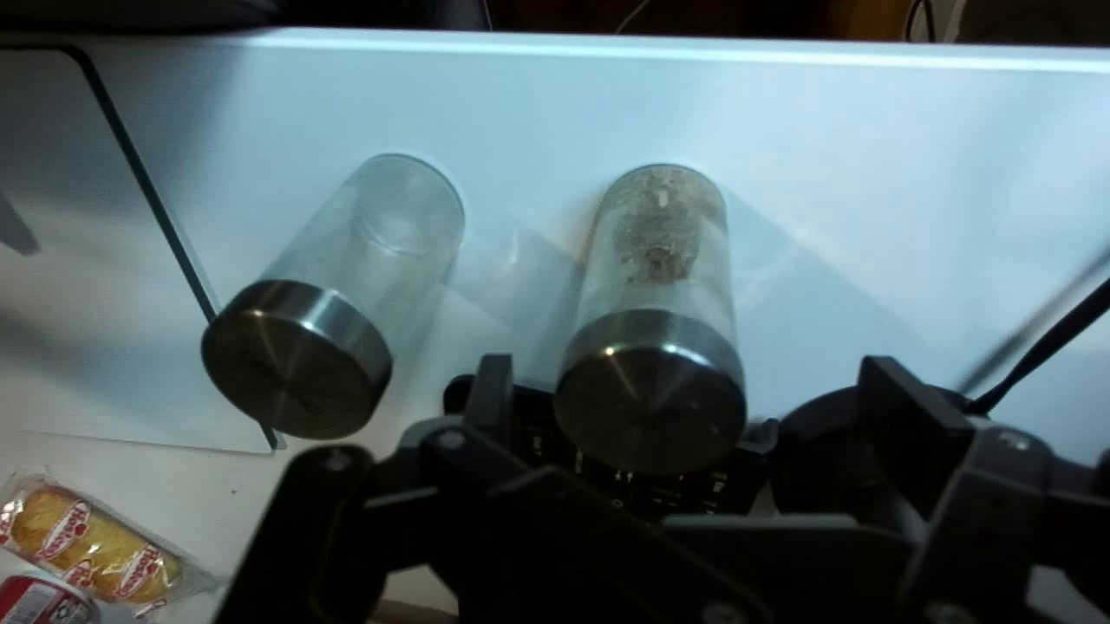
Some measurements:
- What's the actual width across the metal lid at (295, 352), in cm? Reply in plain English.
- To fit around the metal lid at (295, 352), the fingers should spread 4.3 cm.
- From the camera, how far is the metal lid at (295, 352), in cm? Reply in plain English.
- From the viewpoint of this photo, the metal lid at (295, 352) is 15.2 cm away.
